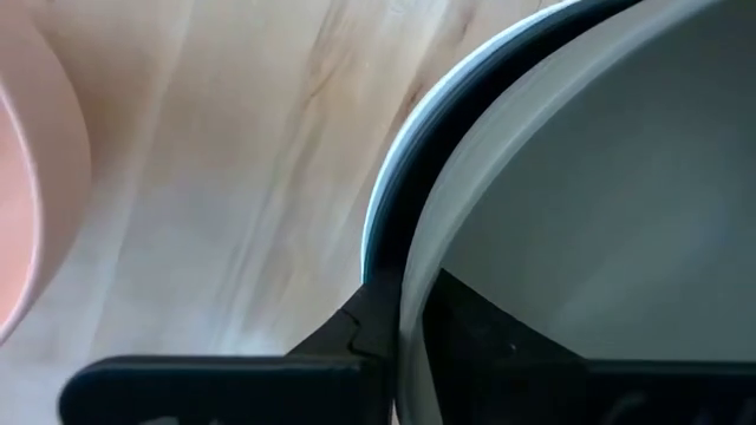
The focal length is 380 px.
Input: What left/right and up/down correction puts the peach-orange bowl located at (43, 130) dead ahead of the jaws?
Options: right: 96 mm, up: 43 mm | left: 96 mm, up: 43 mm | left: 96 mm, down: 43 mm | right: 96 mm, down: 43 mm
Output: left: 96 mm, up: 43 mm
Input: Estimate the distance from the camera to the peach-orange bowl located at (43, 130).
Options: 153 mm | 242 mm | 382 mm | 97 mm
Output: 97 mm
